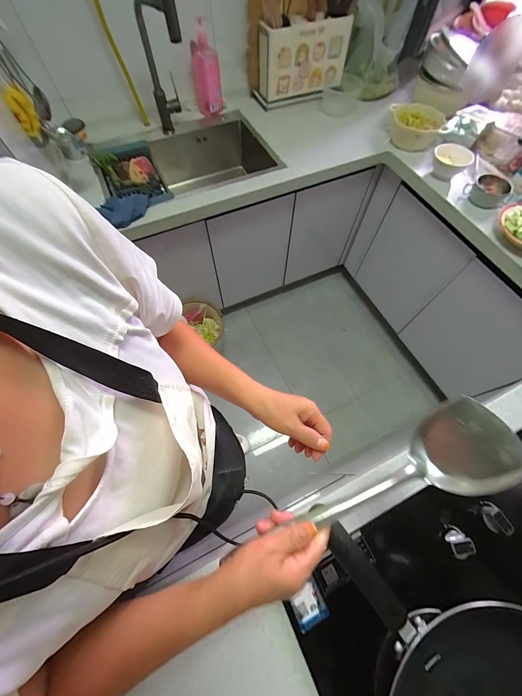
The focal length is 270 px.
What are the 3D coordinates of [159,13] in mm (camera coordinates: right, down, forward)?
(-272, -900, 719)

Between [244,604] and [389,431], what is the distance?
4.216ft

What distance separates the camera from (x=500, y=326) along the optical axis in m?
1.17

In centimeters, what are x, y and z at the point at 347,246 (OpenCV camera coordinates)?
(50.4, -59.2, 155.4)

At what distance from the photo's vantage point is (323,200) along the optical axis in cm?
119.8

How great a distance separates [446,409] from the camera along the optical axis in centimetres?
33.1

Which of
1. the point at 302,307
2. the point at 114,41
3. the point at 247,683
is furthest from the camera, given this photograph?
the point at 302,307

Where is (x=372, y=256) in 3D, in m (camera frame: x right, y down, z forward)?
(0.619, -0.511, 1.483)

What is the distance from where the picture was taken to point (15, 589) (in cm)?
15.1

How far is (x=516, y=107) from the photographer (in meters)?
1.06

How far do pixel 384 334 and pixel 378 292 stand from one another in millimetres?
248

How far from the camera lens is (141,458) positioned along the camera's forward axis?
0.24m

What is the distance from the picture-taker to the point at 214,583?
0.26 meters

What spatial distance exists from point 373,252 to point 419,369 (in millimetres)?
688

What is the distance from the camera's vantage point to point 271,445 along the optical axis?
219.0 cm

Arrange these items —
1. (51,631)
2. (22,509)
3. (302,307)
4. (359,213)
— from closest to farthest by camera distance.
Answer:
(22,509) < (51,631) < (359,213) < (302,307)

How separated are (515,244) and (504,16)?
116.7 cm

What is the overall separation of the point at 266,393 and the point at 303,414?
5.6 centimetres

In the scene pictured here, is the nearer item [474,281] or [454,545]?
[454,545]

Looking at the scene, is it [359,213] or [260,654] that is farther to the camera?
[359,213]

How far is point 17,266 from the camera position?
167 mm

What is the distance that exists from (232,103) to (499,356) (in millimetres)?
1729

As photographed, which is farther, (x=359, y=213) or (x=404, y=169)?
(x=359, y=213)
